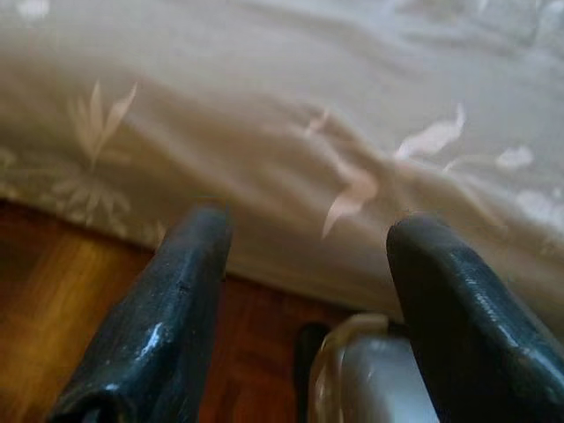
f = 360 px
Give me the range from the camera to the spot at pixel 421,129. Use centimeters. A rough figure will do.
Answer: around 25 cm
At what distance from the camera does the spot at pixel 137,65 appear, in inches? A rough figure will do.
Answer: around 10 in
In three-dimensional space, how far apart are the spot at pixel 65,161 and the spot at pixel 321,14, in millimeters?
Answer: around 236 mm
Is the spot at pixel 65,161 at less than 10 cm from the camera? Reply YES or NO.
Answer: NO
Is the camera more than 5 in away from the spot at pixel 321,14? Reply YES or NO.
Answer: YES
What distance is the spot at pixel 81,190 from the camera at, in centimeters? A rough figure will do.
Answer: around 33 cm
